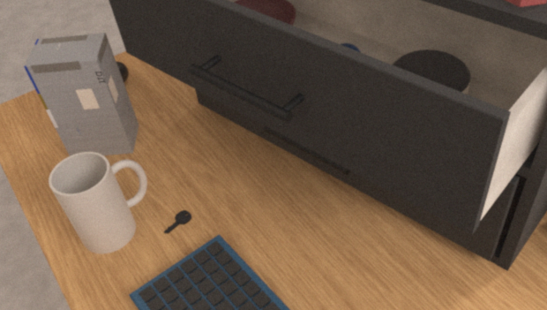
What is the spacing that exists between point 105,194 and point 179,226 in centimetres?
11.7

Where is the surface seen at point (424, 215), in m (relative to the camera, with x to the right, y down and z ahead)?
(0.183, 0.074, 0.662)

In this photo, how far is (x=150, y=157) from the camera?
83.0 centimetres

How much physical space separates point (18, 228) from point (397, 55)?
1454 millimetres

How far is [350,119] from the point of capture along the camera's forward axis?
1.635 ft

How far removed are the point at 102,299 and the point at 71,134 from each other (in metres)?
0.265

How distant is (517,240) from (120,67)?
26.50 inches

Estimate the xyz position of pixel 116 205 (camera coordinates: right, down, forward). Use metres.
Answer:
(-0.191, 0.062, 0.679)

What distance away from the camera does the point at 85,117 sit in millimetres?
788

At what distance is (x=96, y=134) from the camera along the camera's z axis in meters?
0.811

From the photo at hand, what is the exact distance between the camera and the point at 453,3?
47.9cm

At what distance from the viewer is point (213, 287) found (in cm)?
64.0

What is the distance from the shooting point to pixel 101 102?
0.769 metres

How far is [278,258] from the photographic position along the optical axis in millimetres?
680

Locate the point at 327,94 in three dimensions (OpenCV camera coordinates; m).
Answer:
(0.049, -0.055, 0.499)

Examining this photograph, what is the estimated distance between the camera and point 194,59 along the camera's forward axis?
0.623 m
